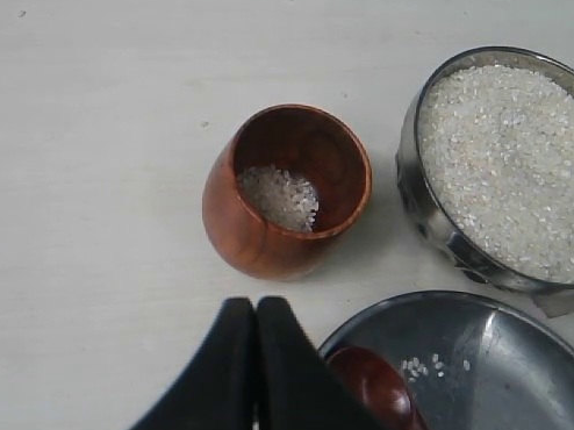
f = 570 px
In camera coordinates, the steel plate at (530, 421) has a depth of 0.305 m.
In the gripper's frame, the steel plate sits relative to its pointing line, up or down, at 0.150 m down.
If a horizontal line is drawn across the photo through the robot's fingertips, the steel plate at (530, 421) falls below it.
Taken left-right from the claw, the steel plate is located 0.147 m right.
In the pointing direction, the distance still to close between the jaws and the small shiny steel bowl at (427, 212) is 0.160 m.
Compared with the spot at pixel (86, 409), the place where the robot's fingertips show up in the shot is higher.
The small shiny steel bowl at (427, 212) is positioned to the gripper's right.
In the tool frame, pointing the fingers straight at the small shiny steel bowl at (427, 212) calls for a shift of 0.087 m right and 0.038 m down.
